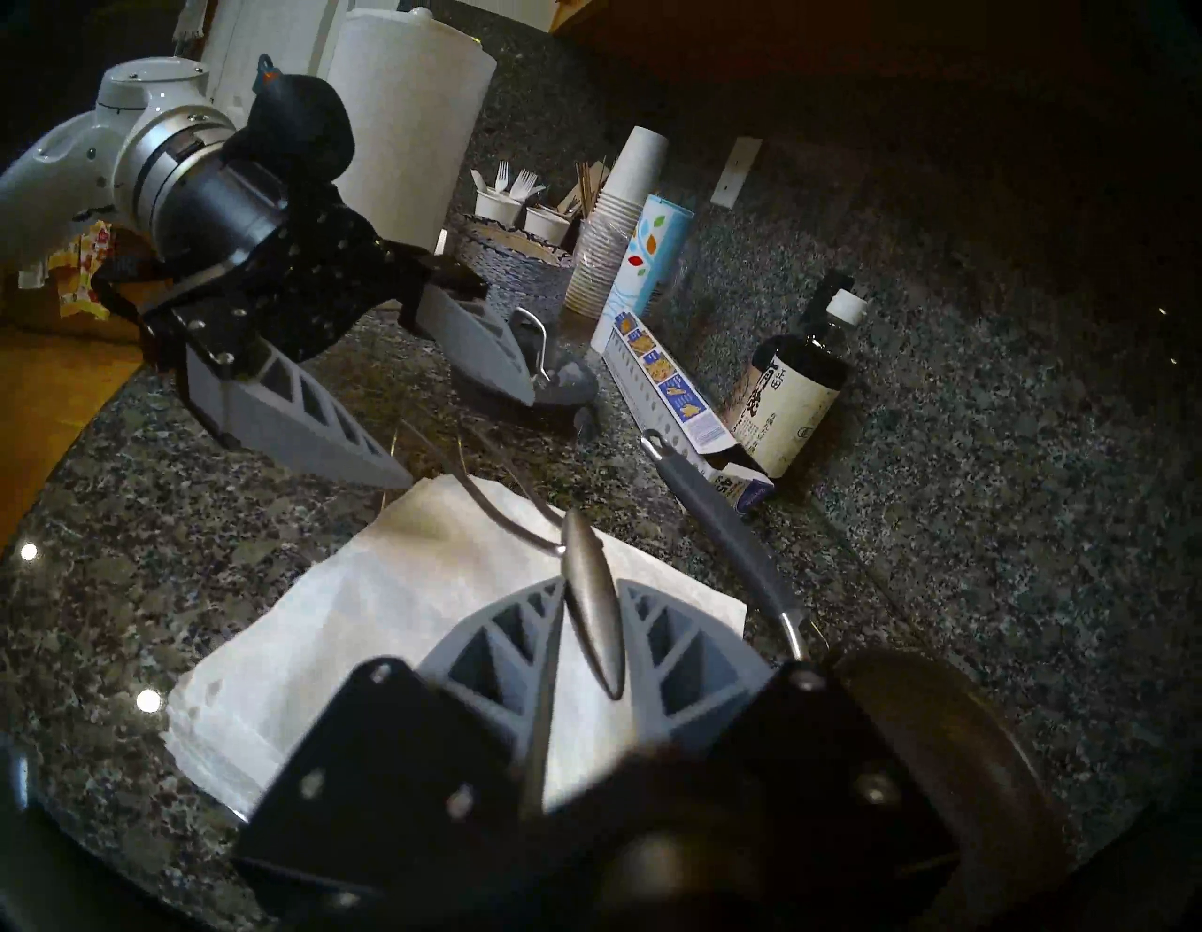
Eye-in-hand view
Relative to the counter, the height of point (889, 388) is 15 centimeters.
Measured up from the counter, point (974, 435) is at 16 centimeters.
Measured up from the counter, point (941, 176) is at 35 centimeters.
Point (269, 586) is 0 centimeters above the counter.
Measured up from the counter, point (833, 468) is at 5 centimeters.
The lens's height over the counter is 20 centimeters.
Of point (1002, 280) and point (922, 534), point (1002, 280) is higher.
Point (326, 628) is 5 centimeters above the counter.
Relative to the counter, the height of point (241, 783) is 3 centimeters.
